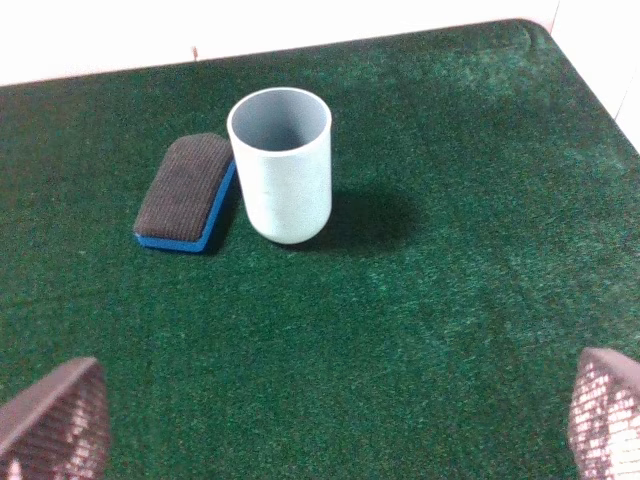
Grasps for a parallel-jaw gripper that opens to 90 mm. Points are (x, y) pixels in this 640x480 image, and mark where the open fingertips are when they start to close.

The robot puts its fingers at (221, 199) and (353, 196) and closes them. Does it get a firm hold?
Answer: No

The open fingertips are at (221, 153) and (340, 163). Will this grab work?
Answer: Yes

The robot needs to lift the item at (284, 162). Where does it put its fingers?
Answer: [[220, 157], [343, 145]]

